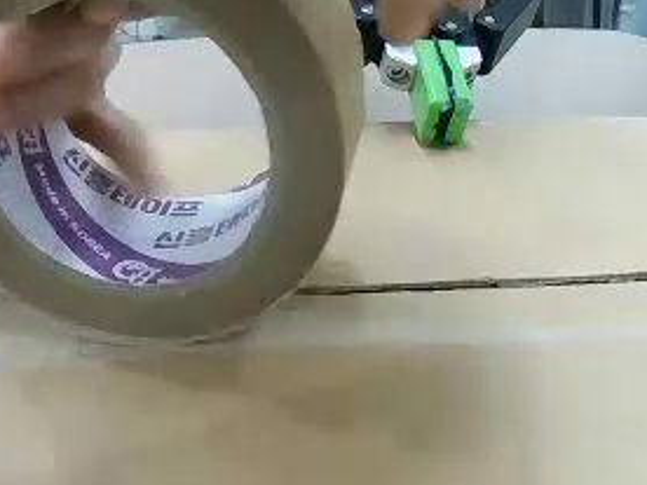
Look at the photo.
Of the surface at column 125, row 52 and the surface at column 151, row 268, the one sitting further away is the surface at column 125, row 52.
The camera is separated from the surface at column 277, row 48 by 7 in.
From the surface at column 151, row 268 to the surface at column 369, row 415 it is 3 in.
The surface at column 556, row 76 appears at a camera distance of 29 in.
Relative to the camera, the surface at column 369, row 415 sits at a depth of 8 in.
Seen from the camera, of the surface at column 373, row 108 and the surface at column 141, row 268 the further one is the surface at column 373, row 108.
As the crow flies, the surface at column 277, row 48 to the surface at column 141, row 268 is 3 in.
